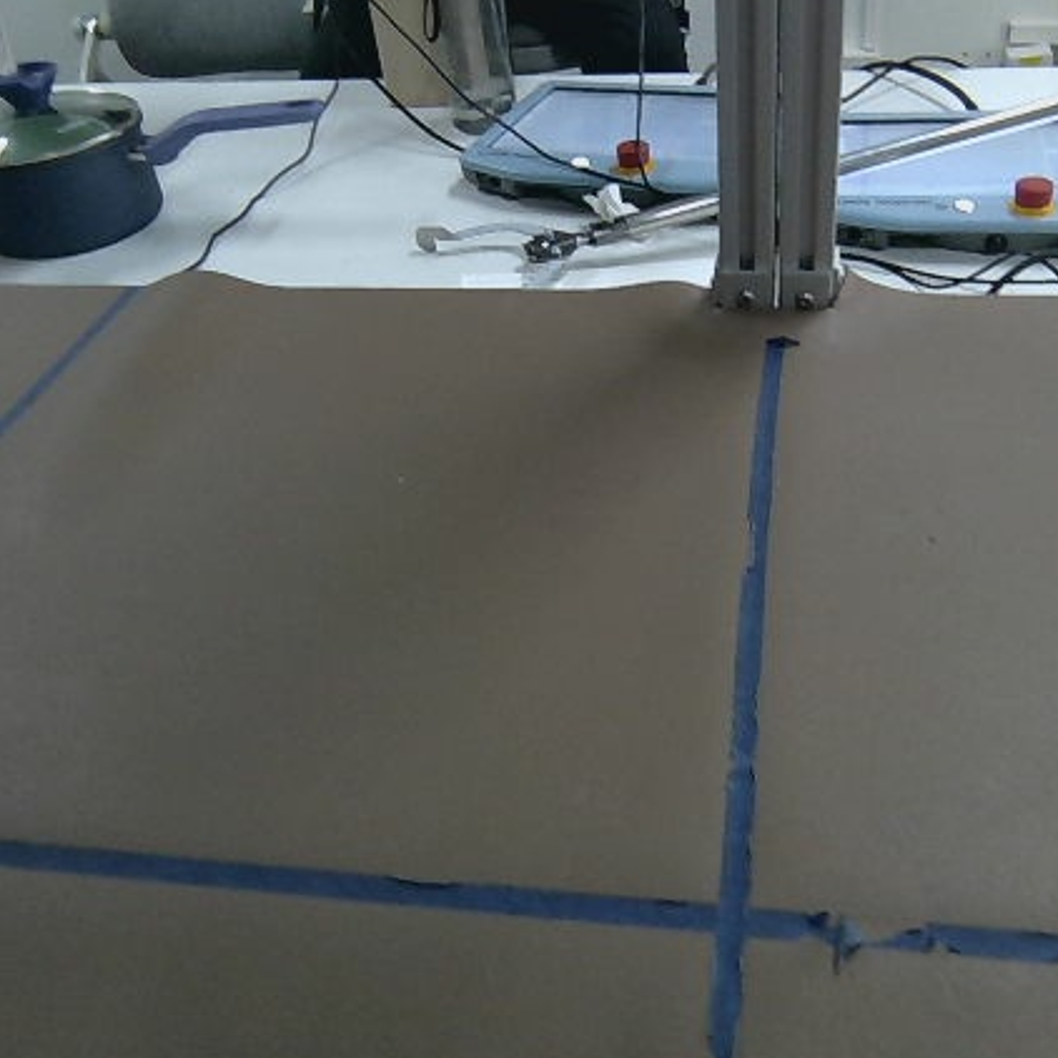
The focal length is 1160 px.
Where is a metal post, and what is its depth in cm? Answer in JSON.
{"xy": [780, 114], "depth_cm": 57.4}
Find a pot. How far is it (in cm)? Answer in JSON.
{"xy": [53, 164], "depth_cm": 95.8}
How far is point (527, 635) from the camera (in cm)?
46.2
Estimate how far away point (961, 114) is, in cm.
105.4
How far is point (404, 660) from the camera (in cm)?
45.5
